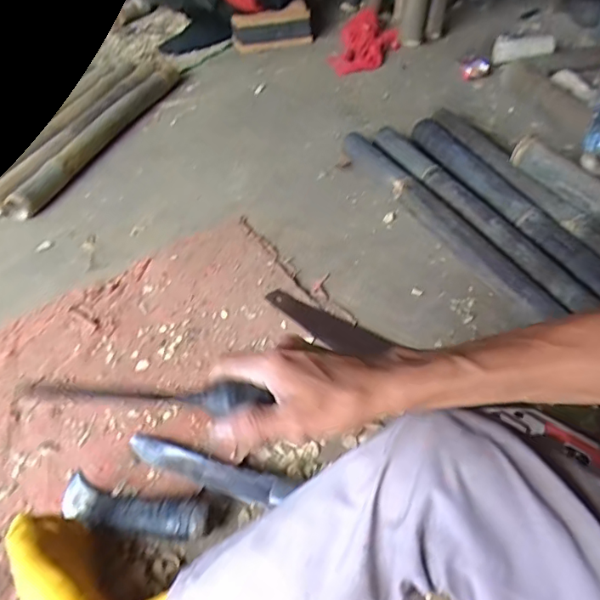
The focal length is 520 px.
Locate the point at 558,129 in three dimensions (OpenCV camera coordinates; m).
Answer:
(0.541, -0.357, 1.042)

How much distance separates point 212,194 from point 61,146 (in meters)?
0.356

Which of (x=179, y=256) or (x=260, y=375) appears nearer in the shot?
(x=260, y=375)

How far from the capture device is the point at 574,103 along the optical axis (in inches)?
41.80

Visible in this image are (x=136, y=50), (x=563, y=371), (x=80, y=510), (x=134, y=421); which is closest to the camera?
(x=563, y=371)

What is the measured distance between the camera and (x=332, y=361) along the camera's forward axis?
34.6 centimetres

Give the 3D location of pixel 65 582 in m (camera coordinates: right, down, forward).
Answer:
(-0.224, 0.272, 0.529)

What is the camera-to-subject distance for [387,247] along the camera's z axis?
2.960 ft

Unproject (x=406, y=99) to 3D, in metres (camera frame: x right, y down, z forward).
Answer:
(0.275, -0.516, 1.312)

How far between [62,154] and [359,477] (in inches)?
40.47

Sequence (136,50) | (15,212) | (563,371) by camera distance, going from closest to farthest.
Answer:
(563,371) → (15,212) → (136,50)

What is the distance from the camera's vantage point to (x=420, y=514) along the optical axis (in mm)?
359

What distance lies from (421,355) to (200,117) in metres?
1.138

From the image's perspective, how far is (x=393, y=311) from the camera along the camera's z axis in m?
0.804

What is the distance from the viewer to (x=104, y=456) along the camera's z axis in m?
0.693

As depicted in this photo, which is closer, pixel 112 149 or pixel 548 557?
pixel 548 557

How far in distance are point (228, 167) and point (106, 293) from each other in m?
0.412

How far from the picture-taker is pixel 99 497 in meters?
0.654

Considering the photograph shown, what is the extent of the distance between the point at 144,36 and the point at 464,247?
1387 millimetres

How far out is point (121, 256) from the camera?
3.232ft

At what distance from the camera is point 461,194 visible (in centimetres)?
90.5

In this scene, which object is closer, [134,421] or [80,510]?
[80,510]

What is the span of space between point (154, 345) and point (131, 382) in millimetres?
66
